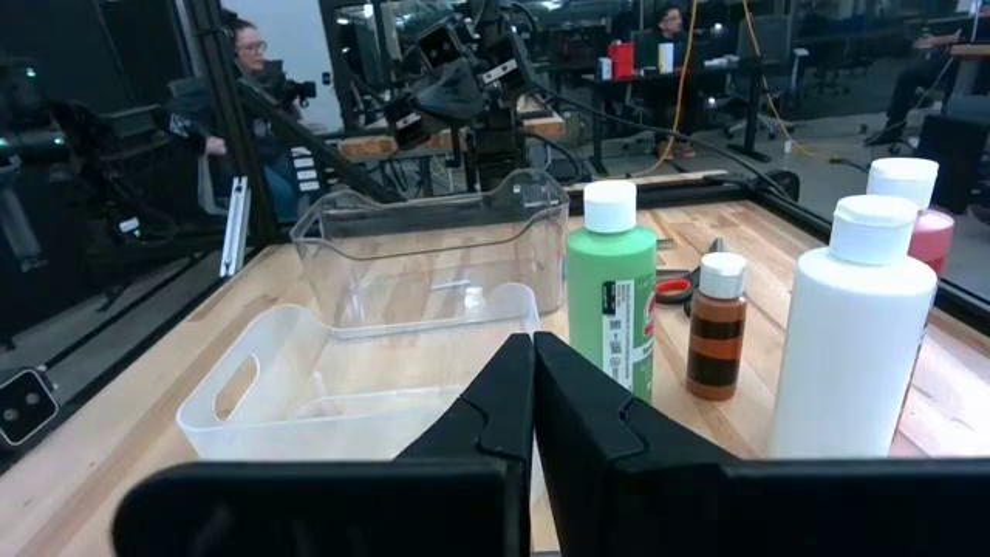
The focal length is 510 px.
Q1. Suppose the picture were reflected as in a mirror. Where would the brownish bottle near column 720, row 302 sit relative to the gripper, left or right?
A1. Left

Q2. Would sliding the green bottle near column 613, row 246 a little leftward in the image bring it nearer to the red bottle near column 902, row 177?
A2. No

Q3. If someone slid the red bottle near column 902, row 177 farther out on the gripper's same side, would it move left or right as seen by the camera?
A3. Right

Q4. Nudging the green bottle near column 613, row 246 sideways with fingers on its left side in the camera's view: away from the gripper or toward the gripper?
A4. Away from the gripper

